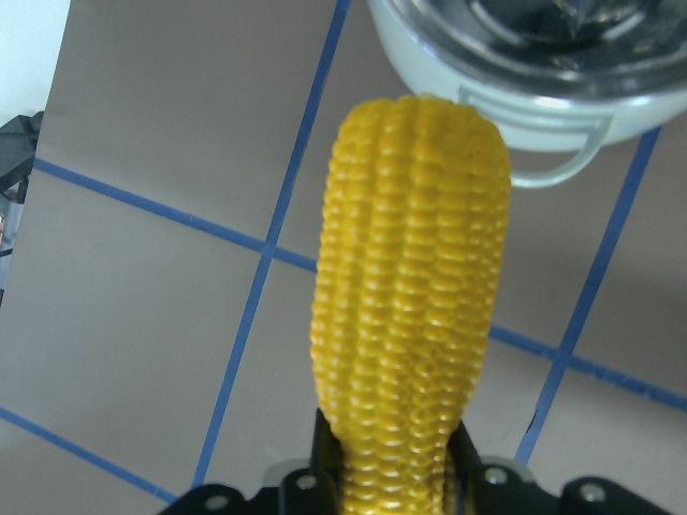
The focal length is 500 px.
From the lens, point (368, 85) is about 0.369 metres away.
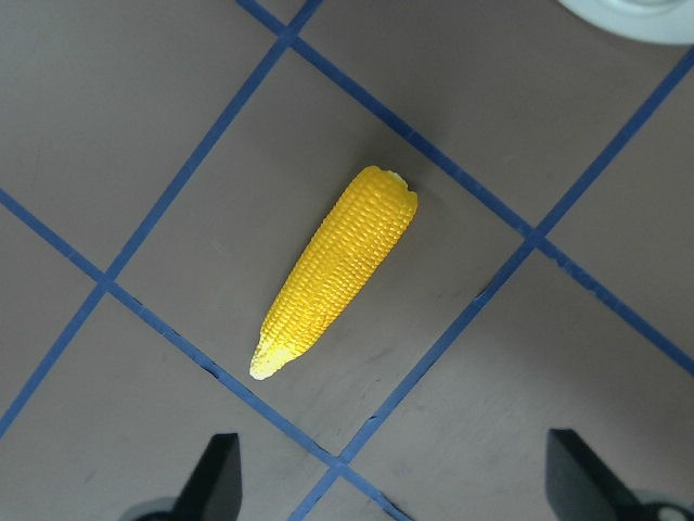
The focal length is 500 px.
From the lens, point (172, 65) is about 0.375 metres away.
